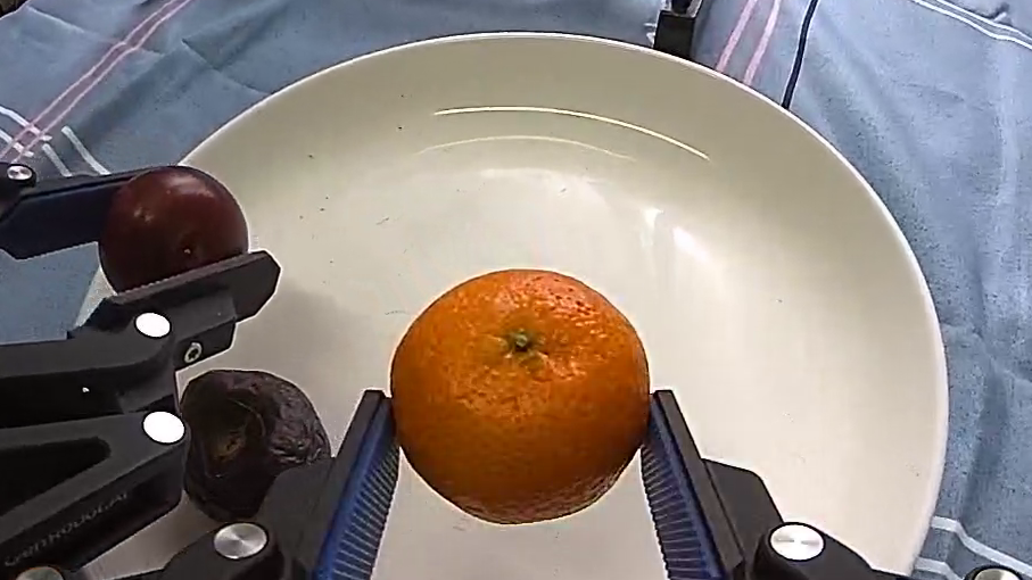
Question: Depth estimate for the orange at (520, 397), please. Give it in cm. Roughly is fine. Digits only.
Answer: 10

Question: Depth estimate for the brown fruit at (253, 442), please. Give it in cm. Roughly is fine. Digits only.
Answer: 16

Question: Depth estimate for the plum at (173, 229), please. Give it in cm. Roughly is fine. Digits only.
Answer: 15

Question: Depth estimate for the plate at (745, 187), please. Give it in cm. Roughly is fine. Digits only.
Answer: 23

